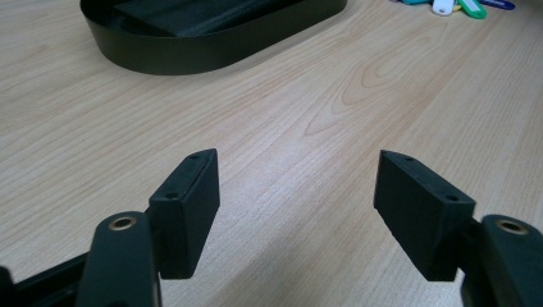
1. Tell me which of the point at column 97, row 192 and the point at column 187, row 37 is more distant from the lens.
the point at column 187, row 37
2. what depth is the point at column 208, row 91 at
8.1 inches
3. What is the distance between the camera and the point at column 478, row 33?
11.5 inches
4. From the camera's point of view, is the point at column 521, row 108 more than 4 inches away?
yes
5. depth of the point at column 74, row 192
5.7 inches
